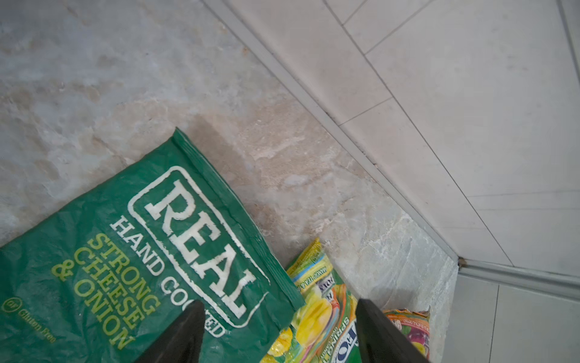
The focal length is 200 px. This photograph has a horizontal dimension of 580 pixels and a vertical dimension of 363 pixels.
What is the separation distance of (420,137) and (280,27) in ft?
0.688

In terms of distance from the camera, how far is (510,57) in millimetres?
162

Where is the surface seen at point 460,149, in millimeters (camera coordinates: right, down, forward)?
(219, -48, 248)

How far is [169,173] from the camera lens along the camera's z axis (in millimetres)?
168

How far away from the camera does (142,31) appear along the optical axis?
0.190m

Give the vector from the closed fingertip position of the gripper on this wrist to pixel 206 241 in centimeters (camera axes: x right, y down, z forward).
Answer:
(-6.3, -1.2, 7.5)

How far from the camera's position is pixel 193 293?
164 mm

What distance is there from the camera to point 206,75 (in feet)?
0.706

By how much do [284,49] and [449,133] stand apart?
8.41 inches

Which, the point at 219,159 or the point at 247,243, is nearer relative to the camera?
the point at 247,243

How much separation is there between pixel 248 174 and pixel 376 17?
7.16 inches

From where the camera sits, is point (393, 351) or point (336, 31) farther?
point (336, 31)

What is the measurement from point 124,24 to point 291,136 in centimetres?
18.9

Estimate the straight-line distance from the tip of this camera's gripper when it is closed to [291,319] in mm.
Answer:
133

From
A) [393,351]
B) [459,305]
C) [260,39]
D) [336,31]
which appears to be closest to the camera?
[393,351]

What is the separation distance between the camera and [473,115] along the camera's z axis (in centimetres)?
20.8

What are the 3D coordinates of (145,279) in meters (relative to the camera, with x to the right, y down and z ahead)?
(-0.105, 0.063, 0.157)

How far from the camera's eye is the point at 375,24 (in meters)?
0.184

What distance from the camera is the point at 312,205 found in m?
0.269

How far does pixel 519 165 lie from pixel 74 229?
1.425 ft

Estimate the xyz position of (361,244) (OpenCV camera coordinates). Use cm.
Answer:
(12.1, 7.5, 30.8)

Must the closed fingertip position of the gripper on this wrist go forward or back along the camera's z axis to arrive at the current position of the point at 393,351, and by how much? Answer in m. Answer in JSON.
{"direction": "back", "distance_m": 0.032}

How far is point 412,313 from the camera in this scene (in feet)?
1.032

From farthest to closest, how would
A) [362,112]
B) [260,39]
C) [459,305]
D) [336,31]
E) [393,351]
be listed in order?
[459,305]
[362,112]
[260,39]
[336,31]
[393,351]

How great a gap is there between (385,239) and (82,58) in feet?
1.357

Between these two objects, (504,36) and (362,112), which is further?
(362,112)

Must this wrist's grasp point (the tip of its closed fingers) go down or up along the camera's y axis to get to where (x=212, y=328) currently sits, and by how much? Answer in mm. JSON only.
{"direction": "down", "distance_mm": 57}
